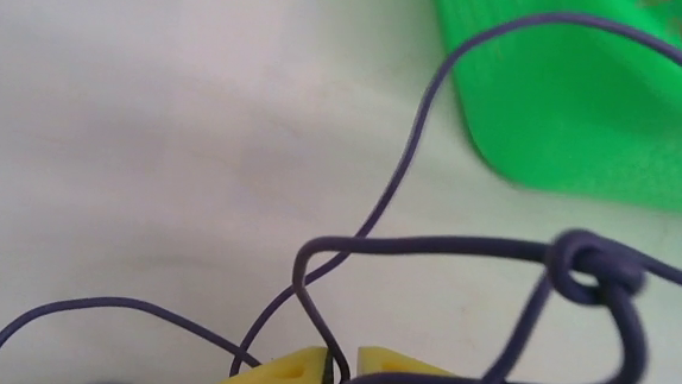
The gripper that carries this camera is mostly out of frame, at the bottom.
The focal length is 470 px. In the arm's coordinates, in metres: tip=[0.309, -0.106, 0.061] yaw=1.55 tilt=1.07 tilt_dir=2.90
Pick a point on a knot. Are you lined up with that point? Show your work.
Knot: at (576, 250)
Where the gripper would land if lowered vertically: (343, 369)
Offset right in the picture ≈ 0.003 m
Offset up in the picture ≈ -0.001 m
Picture right, in the arm's axes = (cos(yaw), sin(yaw)) = (cos(1.55), sin(1.55)) = (0.021, 1.000)
Picture up, in the arm's axes = (-sin(yaw), cos(yaw)) = (-1.000, 0.021)
Move = offset right * picture right + offset up * picture up = 0.003 * (0.021, 1.000) + (-0.001) * (-1.000, 0.021) = (0.001, 0.003) m
Goal = tip + move = (0.309, -0.106) + (0.001, 0.003) = (0.310, -0.103) m
Distance to move = sqrt(0.001^2 + 0.003^2) = 0.003 m
Lined up (within 0.02 m)? 0.003 < 0.02, so yes
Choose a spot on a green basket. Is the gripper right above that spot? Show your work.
Green basket: at (574, 109)
Where the gripper would land if lowered vertically: (343, 369)
Offset right in the picture ≈ 0.079 m
Offset up in the picture ≈ 0.087 m
Picture right, in the arm's axes = (cos(yaw), sin(yaw)) = (cos(1.55), sin(1.55)) = (0.021, 1.000)
Picture up, in the arm's axes = (-sin(yaw), cos(yaw)) = (-1.000, 0.021)
Move = offset right * picture right + offset up * picture up = 0.079 * (0.021, 1.000) + 0.087 * (-1.000, 0.021) = (-0.085, 0.081) m
Goal = tip + move = (0.309, -0.106) + (-0.085, 0.081) = (0.224, -0.025) m
Distance to move = sqrt((-0.085)^2 + 0.081^2) = 0.117 m
Lined up (within 0.02 m)? 0.117 >= 0.02, so no
